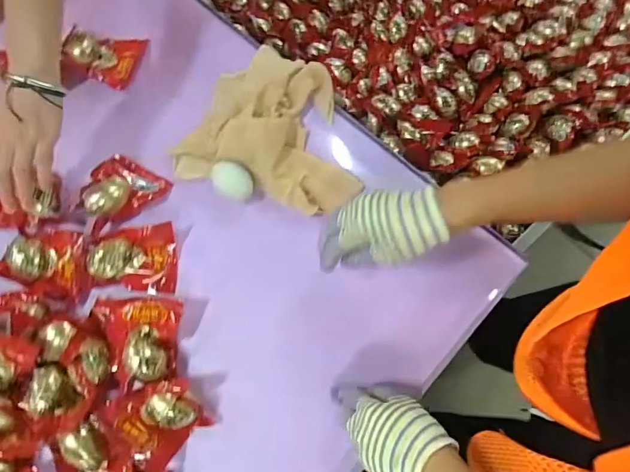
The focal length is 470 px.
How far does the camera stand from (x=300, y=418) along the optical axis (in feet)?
1.820

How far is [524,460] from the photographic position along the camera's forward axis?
0.412m

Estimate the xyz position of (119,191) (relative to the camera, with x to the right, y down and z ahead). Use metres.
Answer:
(-0.248, -0.056, 0.592)

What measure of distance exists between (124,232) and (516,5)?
801 mm

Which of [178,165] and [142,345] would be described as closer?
[142,345]

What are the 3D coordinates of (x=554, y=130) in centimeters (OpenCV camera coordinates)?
(39.6, -17.4, 76.9)

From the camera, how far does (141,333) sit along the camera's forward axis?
545 millimetres

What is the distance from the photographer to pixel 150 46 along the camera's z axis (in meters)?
0.711

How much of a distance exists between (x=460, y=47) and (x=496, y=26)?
70 millimetres

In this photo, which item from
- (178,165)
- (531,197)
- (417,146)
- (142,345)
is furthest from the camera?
(417,146)

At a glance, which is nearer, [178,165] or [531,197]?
[531,197]

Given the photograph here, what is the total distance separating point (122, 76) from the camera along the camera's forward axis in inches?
26.19

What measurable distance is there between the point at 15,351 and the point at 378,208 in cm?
41.8

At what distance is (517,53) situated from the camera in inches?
31.89

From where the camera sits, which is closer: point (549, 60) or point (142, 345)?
point (142, 345)

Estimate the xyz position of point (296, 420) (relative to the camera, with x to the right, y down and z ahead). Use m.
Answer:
(-0.022, 0.220, 0.554)

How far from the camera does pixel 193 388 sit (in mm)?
552

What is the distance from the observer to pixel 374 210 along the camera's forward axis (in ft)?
1.481

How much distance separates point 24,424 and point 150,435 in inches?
5.71

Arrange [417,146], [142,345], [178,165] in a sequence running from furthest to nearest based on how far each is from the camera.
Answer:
[417,146], [178,165], [142,345]

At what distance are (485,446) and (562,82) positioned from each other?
0.626m

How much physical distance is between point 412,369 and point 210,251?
0.956 feet

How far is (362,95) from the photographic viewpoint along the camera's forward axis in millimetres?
800
